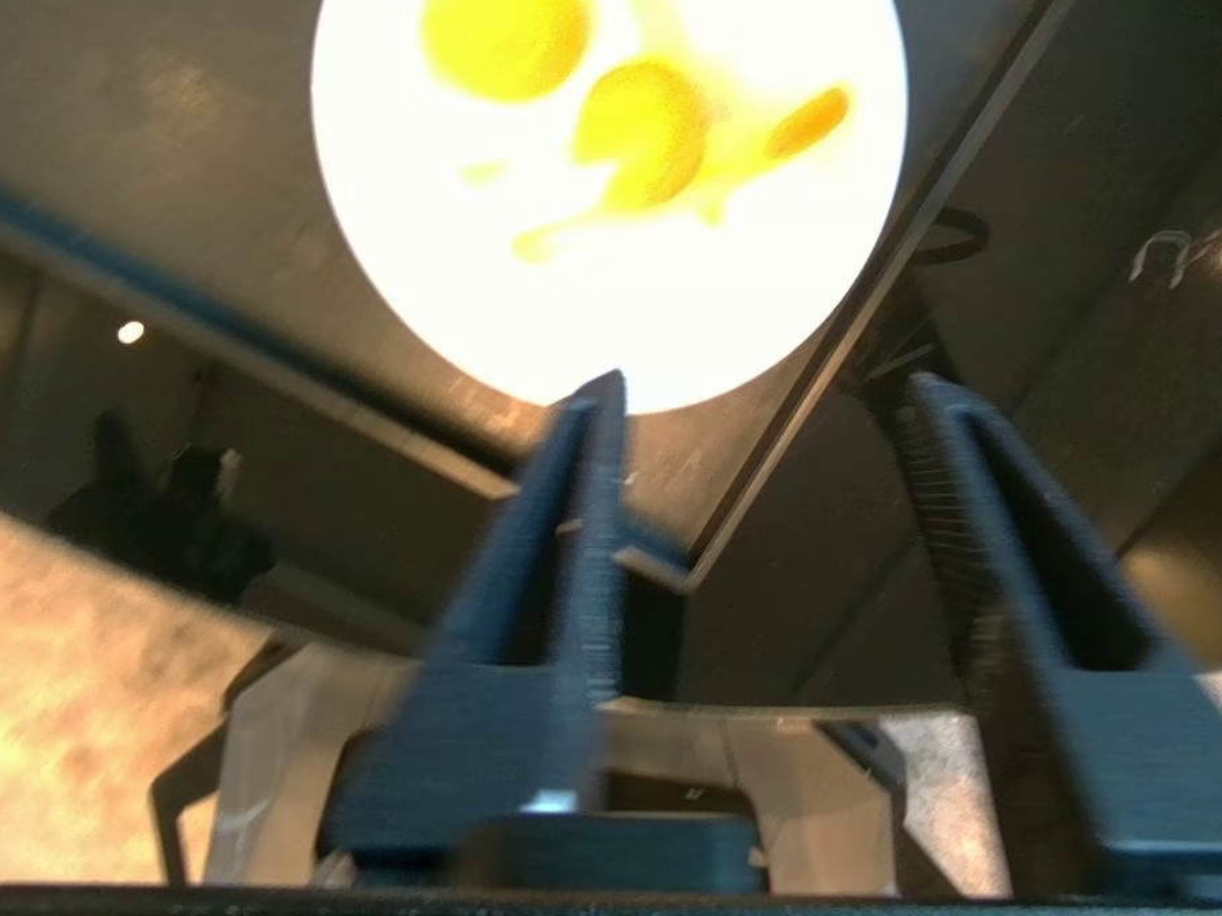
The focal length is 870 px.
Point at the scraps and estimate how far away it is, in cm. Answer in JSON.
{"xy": [634, 117], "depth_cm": 20.8}
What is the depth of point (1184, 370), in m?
0.232
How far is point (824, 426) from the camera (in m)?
0.247
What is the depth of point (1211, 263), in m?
0.221
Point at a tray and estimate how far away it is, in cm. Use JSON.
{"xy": [106, 117], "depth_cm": 23.1}
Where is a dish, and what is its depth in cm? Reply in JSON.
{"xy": [608, 294], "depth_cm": 21.8}
